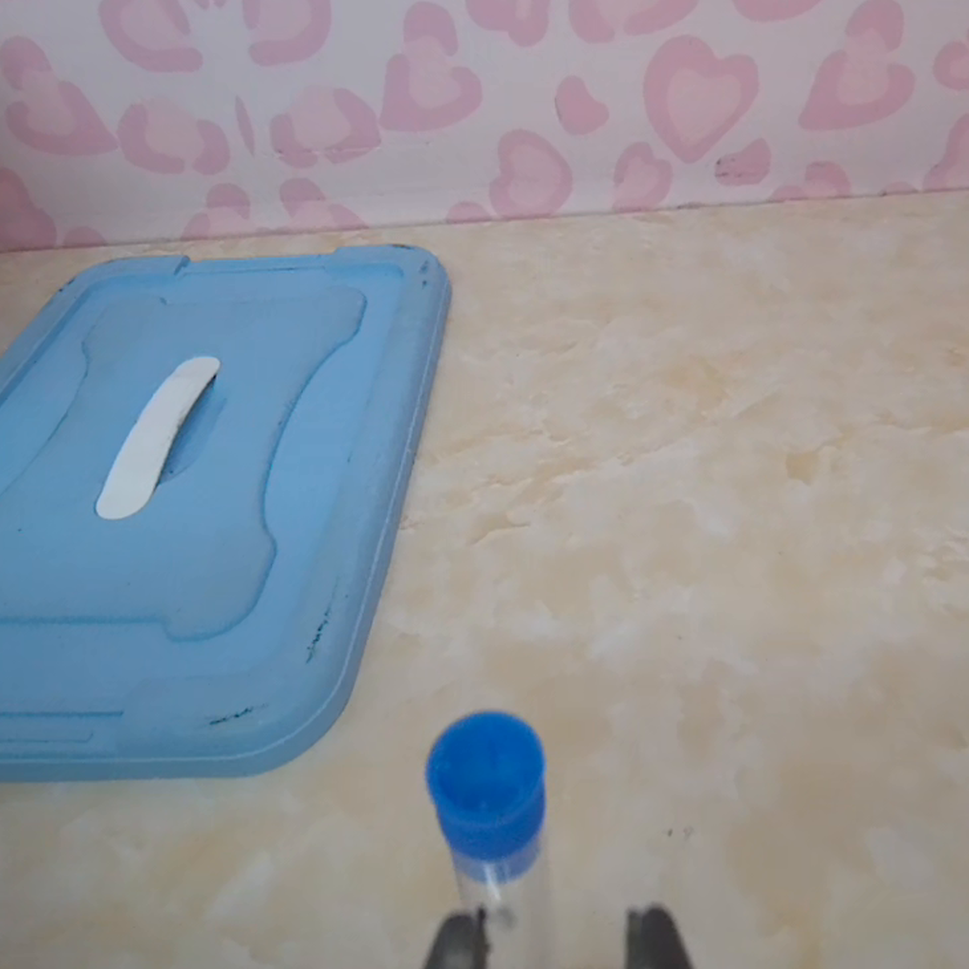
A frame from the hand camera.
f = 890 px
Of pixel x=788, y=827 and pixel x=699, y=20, pixel x=788, y=827 is lower.
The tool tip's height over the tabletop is 17.2cm.
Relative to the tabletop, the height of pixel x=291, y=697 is 1.8cm.
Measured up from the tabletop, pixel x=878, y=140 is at 1.8cm.
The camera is 27.1cm above the tabletop.
